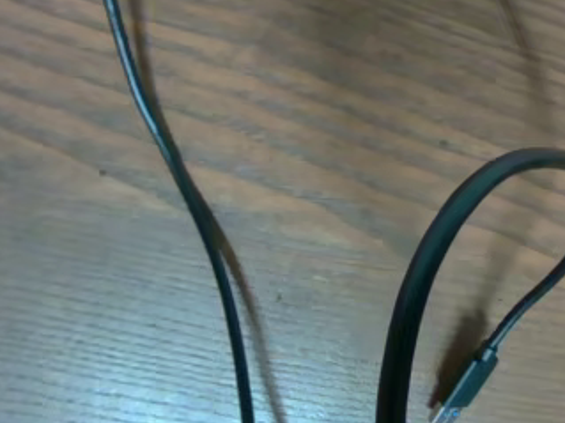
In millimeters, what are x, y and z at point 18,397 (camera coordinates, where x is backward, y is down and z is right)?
(-238, 72, -100)

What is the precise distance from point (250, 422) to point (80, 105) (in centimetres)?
14.0

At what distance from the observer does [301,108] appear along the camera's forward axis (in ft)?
0.767

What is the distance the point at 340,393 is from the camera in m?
0.238

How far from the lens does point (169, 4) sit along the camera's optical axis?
0.232 meters

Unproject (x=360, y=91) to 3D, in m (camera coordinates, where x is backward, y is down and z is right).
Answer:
(-0.233, -0.048, 0.032)

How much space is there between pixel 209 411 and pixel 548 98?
0.634ft

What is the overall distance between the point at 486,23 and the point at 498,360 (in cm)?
14.4

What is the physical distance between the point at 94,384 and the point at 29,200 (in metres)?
0.075

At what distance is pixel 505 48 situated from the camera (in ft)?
0.763

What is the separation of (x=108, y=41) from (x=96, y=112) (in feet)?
0.087

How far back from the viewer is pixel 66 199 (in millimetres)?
235

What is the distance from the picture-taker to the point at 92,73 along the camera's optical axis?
23.3cm

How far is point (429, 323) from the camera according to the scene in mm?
237

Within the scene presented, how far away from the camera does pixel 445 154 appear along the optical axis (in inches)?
9.22

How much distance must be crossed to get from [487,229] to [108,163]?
153 mm

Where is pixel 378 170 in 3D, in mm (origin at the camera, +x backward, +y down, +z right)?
(-235, -17, 40)

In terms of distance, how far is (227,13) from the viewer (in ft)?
0.763
